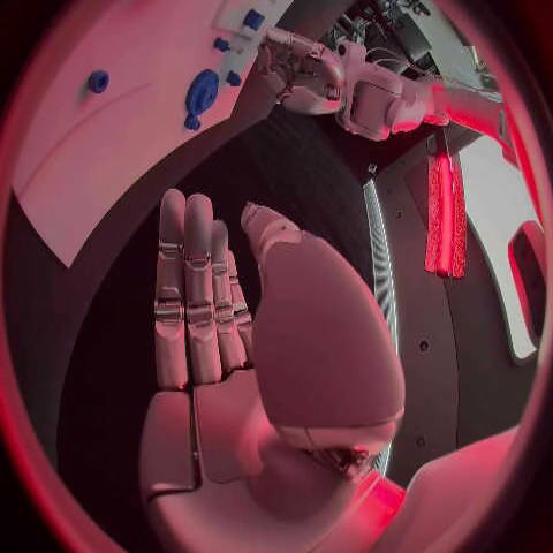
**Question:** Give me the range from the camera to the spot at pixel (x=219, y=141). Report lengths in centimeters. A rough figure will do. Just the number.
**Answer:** 36

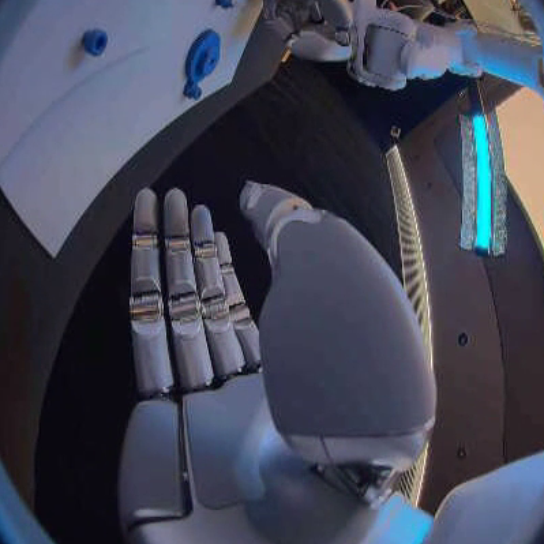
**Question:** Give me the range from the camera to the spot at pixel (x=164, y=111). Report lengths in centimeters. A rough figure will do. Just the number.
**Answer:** 18

